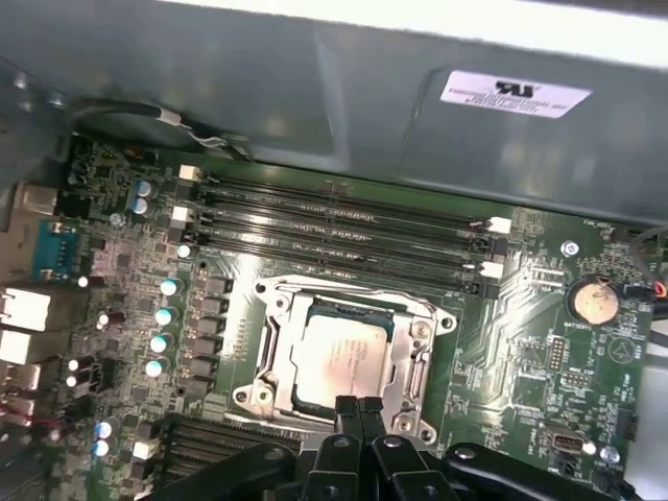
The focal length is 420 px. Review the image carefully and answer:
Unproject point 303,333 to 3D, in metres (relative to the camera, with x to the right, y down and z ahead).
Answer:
(-0.014, 0.038, 0.201)

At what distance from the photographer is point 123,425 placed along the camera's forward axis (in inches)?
8.42

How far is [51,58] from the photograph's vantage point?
13.1cm

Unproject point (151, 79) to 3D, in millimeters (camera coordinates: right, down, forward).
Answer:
(-59, -58, 135)

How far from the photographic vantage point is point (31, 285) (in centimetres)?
19.8

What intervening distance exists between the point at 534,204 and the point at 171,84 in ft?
0.544

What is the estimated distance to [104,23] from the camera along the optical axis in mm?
102

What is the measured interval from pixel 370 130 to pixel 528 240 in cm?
11.0

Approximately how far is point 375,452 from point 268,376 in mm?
106

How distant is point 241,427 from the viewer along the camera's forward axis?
209mm

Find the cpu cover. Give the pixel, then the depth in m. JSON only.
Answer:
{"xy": [273, 338], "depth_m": 0.204}

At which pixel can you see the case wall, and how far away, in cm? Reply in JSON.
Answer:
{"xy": [314, 94], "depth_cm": 12.1}

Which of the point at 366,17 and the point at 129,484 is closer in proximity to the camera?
the point at 366,17

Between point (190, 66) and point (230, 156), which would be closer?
point (190, 66)

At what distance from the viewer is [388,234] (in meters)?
0.205

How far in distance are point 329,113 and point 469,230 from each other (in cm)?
10.1

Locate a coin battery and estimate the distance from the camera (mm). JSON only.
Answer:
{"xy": [592, 301], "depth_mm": 194}

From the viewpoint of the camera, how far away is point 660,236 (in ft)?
0.647

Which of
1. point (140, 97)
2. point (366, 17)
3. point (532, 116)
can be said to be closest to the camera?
point (366, 17)

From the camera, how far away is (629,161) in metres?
0.124
